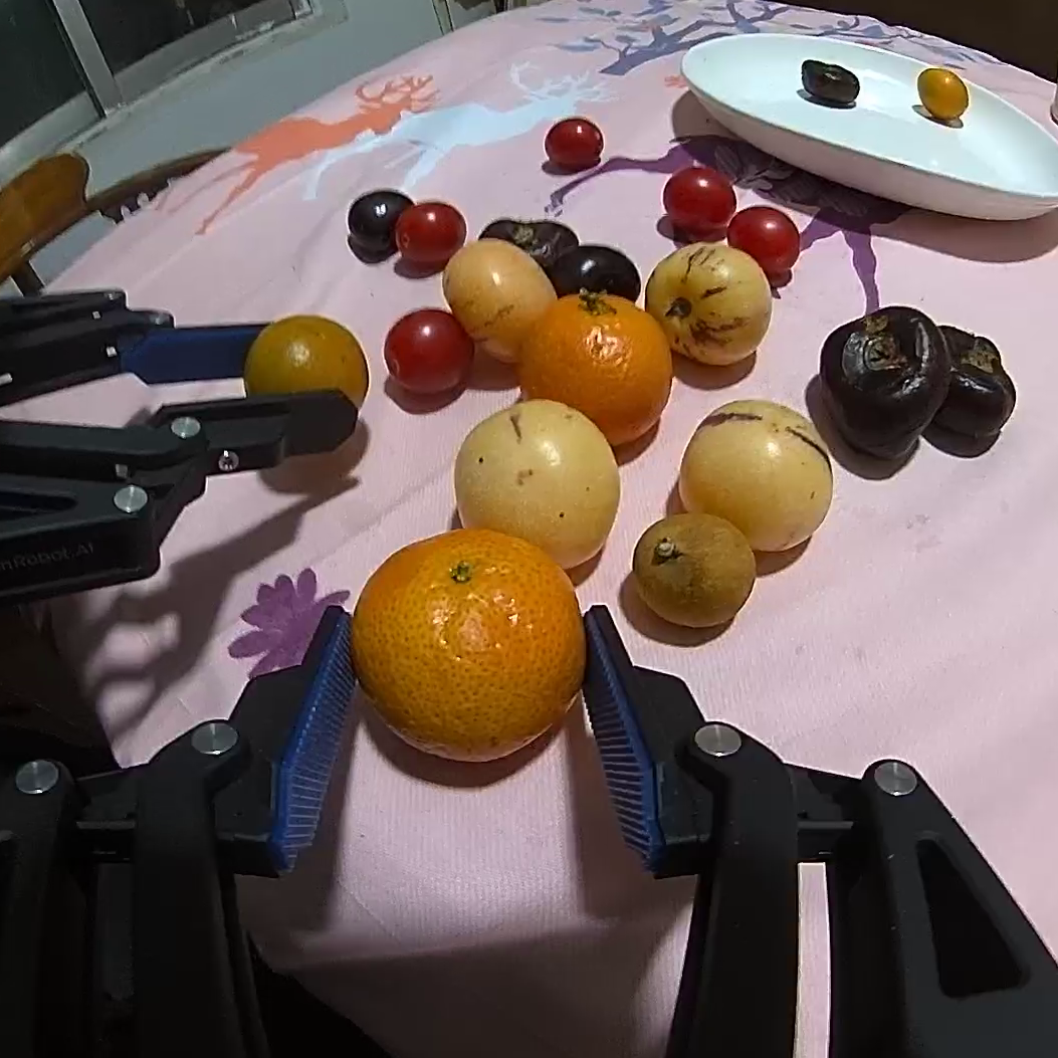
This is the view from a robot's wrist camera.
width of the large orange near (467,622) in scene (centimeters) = 4.3
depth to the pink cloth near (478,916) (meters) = 0.104
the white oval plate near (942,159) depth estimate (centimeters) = 24.9
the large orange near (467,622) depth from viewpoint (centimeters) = 10.3
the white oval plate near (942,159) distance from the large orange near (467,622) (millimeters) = 374
